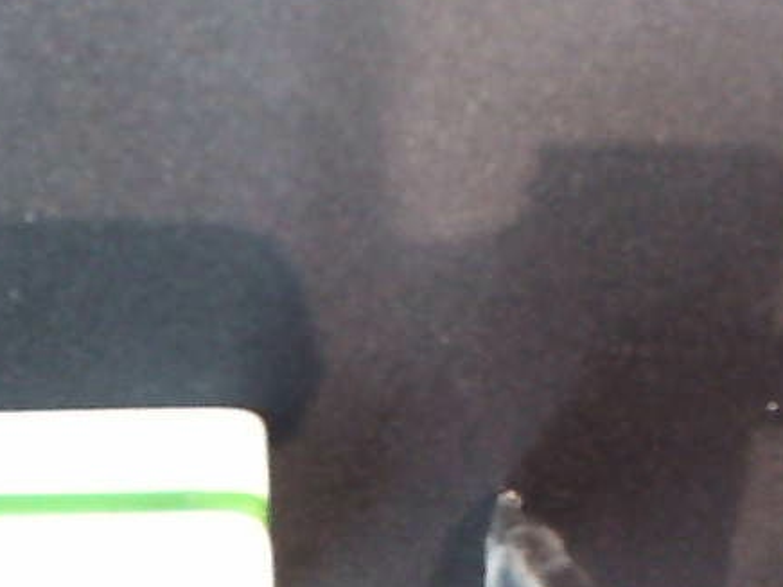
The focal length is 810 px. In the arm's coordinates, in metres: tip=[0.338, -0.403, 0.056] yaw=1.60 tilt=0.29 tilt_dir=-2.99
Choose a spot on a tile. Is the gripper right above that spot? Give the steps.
Tile: pixel (47, 530)
Spot straight below the gripper: (209, 484)
Error right in the picture ≈ -0.011 m
Error up in the picture ≈ 0.013 m (measured in the arm's xy plane; from this camera angle, the point appears below the landing spot)
Picture right, in the arm's axes = (cos(yaw), sin(yaw)) = (cos(1.60), sin(1.60)) = (-0.029, 1.000)
Picture up, in the arm's axes = (-sin(yaw), cos(yaw)) = (-1.000, -0.029)
Move = error right * picture right + error up * picture up = -0.011 * (-0.029, 1.000) + 0.013 * (-1.000, -0.029) = (-0.013, -0.011) m
New position = tip + move = (0.338, -0.403) + (-0.013, -0.011) = (0.325, -0.414) m
Distance to move = sqrt((-0.013)^2 + (-0.011)^2) = 0.017 m
Lined up (within 0.02 m)? 0.017 < 0.02, so yes
